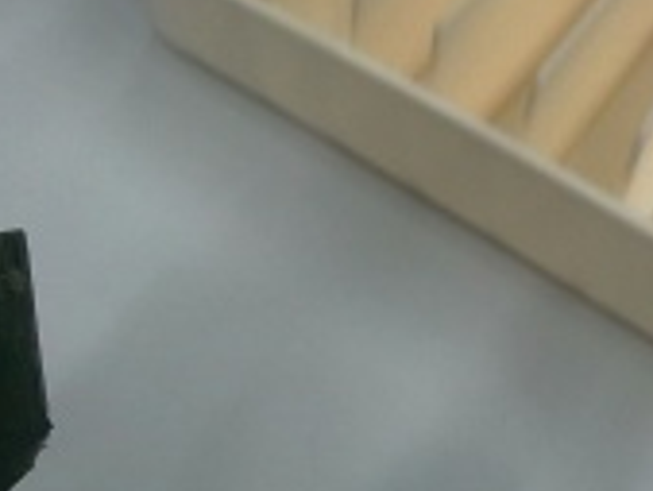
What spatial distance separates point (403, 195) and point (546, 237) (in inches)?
1.96

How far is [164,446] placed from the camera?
0.666ft

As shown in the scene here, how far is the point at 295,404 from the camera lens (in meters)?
0.208

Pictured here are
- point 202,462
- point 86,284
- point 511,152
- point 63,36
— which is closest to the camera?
point 511,152

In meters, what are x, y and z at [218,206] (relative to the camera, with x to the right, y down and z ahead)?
(-0.030, -0.011, 0.236)

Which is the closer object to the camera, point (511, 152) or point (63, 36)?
point (511, 152)

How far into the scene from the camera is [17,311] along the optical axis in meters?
0.085

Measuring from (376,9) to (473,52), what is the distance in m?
0.027

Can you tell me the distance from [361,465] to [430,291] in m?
0.050

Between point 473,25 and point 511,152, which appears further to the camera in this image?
point 473,25

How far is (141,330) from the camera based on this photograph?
0.716ft

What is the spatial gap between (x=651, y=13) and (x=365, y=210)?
0.340 feet

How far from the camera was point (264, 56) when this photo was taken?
0.716ft

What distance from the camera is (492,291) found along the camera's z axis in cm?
22.2

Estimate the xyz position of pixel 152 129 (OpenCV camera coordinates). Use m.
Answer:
(-0.051, -0.034, 0.250)

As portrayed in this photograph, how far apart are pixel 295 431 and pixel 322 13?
0.350ft

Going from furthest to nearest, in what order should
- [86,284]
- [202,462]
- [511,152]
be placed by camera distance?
[86,284], [202,462], [511,152]

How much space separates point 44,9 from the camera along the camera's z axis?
0.275 meters

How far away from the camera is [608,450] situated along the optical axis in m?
0.200

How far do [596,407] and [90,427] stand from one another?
12.4cm

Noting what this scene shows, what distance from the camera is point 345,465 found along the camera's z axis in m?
0.200

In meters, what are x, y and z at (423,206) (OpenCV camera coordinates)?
(0.027, -0.011, 0.234)
